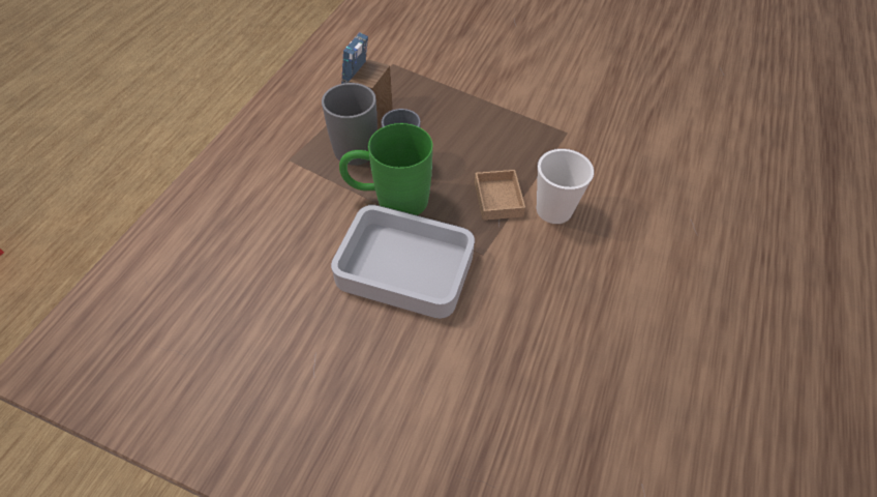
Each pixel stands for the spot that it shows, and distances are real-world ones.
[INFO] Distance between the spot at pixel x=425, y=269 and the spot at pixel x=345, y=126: 8.2 inches
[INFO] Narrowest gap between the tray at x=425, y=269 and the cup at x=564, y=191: 3.9 inches
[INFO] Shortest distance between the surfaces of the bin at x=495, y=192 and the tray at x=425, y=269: 1.8 inches
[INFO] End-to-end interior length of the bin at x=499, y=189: 2.4 inches
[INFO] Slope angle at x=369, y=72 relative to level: 0 deg
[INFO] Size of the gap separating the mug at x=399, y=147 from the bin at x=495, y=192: 2.5 inches
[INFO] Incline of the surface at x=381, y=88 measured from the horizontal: 90 deg
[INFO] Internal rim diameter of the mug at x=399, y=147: 2.9 inches
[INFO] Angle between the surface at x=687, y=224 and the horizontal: 0 deg
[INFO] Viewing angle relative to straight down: 36 deg
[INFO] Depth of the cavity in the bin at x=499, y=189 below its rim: 0.6 inches
